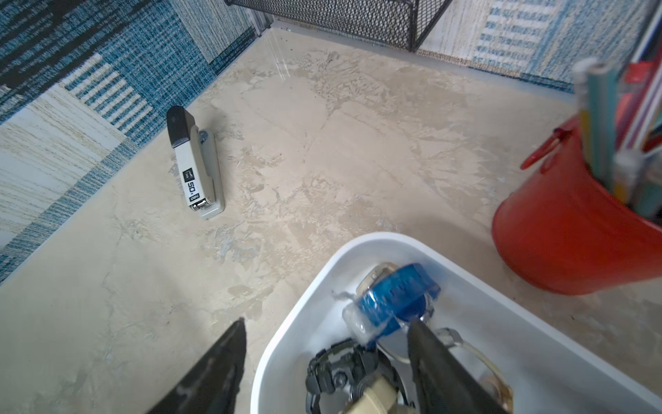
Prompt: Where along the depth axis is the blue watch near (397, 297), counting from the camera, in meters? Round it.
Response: 0.15 m

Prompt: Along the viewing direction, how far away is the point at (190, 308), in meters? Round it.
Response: 0.26 m

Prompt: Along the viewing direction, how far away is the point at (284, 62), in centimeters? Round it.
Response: 42 cm

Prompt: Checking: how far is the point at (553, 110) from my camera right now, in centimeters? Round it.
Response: 28 cm

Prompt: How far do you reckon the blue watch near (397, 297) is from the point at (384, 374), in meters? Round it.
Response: 0.06 m

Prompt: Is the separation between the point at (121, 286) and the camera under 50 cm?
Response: yes

